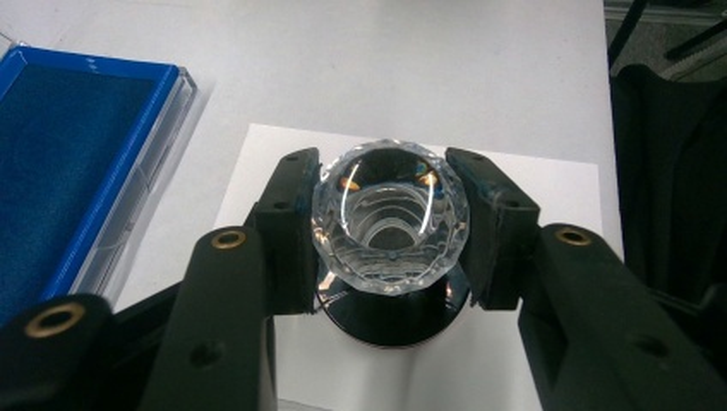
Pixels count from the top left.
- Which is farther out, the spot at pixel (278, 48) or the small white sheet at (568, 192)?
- The spot at pixel (278, 48)
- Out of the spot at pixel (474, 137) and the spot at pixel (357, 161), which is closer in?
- The spot at pixel (357, 161)
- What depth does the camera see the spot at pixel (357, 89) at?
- 17.2 centimeters
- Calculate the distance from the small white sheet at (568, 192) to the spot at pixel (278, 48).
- 14.8 centimeters
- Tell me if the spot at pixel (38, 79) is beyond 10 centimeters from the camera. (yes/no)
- Yes
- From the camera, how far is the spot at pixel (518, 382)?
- 12.1 centimeters
